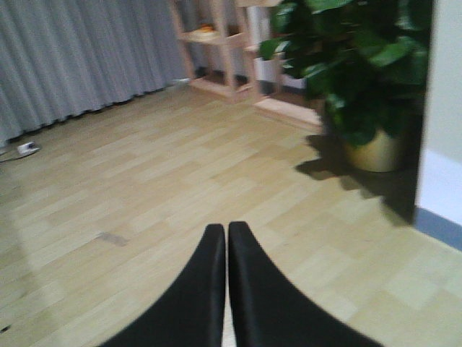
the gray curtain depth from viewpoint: 283.9 cm
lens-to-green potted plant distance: 119.8 cm
